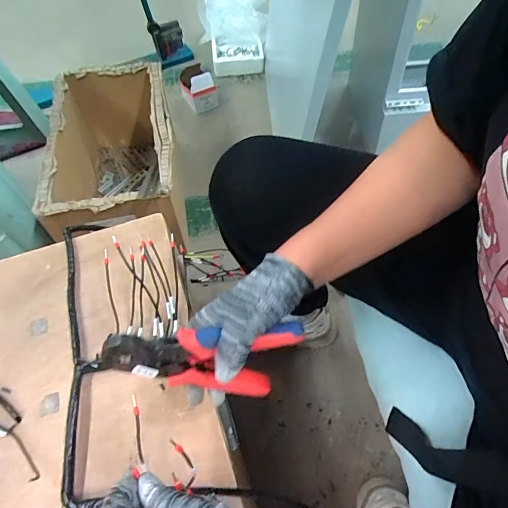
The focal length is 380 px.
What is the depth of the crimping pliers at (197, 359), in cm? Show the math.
Opposite edges: (98, 353), (302, 341)
True span across the view ≈ 19.2 cm
Apparent span = √((302 − 98)² + (353 − 341)²) = 204 px
Distance = focal length × true span ÷ apparent span = 380 × 19.2 ÷ 204 = 35.8 cm
